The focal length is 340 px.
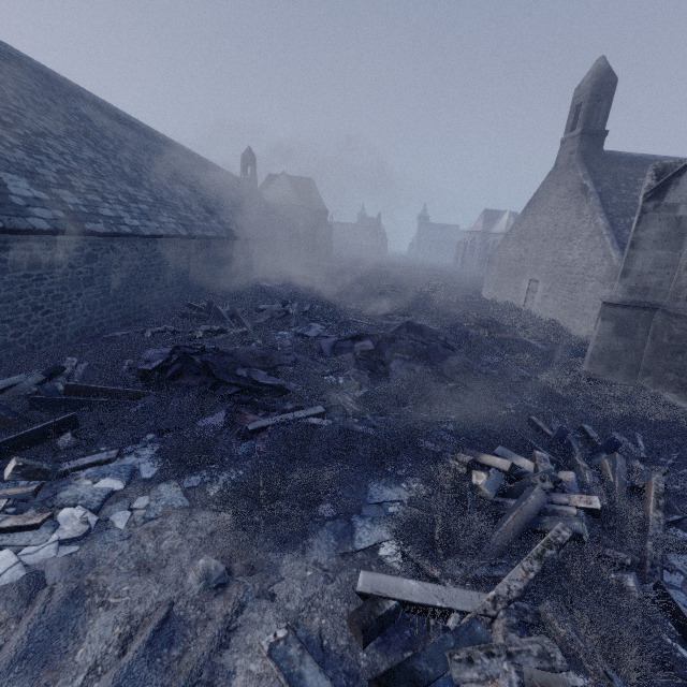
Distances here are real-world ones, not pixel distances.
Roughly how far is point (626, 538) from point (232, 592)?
4.31 meters

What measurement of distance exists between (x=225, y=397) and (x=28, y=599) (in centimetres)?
349

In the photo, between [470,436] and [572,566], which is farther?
[470,436]

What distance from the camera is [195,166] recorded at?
2583cm

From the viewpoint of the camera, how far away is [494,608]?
9.87 feet

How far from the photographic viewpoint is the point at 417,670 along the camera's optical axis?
99.7 inches

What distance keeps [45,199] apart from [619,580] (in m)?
12.6

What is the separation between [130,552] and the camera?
3.42 m

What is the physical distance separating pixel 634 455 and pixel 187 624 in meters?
6.47

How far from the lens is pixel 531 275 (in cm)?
2089

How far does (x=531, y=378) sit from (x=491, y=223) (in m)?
69.9

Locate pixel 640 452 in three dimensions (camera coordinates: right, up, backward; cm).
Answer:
(481, -177, -557)

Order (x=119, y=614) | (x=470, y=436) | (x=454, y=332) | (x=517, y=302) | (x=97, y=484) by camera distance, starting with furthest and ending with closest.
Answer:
(x=517, y=302), (x=454, y=332), (x=470, y=436), (x=97, y=484), (x=119, y=614)

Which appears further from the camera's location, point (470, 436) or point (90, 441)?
point (470, 436)

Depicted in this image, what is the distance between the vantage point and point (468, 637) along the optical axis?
279 centimetres

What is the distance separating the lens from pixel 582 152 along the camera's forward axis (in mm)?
17672

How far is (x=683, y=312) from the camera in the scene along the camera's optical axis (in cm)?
779

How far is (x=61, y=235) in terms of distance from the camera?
27.5 ft

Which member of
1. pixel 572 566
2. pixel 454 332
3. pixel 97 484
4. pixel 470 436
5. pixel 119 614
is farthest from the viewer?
pixel 454 332

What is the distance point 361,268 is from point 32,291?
1563 inches

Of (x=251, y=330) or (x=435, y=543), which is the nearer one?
(x=435, y=543)

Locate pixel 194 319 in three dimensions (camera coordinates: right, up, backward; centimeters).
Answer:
(-466, 76, -1076)

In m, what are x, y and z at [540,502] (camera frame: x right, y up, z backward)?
(2.26, -1.83, -3.93)
